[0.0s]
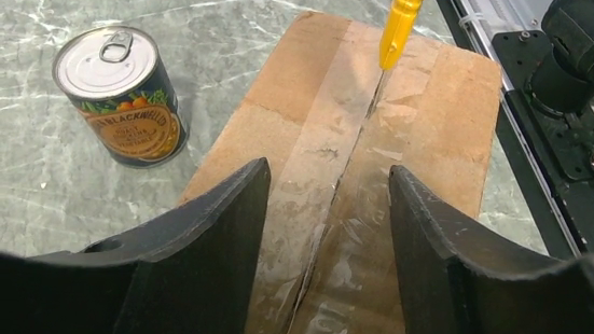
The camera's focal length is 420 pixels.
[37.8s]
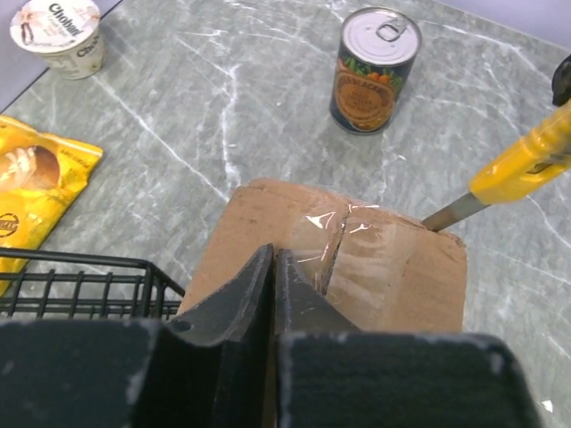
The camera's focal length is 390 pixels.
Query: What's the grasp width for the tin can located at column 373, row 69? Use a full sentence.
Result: Side to side, the width of the tin can located at column 373, row 69 is about 6.9 cm.
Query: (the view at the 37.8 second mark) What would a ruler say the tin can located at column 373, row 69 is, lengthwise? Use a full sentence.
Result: The actual length of the tin can located at column 373, row 69 is close to 12.3 cm.
